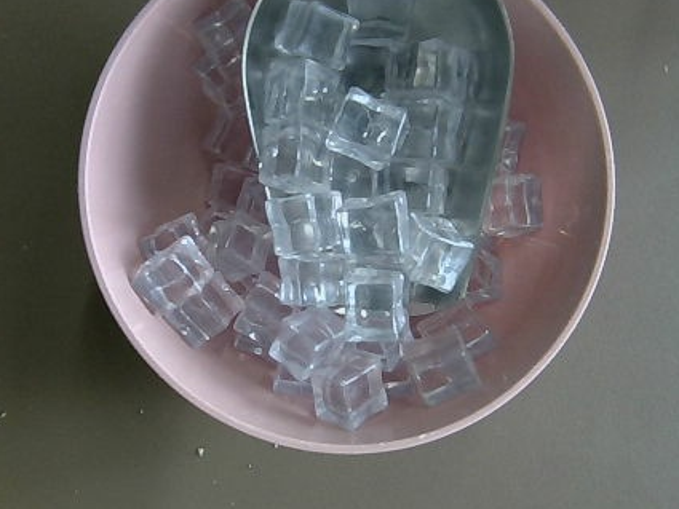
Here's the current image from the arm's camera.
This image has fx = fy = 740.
[request] Point to the pink ice bowl, then give the depth in centimetres. Answer in JSON.
[reply] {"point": [122, 187], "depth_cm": 29}
[request] Looking at this photo, is the spot at pixel x=524, y=375 farther from the camera than the spot at pixel x=598, y=409? Answer in JSON.
[reply] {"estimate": false}
[request] How far is the spot at pixel x=80, y=292 from where the picture was taken? I need it in centimetres. A rough figure will do. Answer in JSON.
[reply] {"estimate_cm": 36}
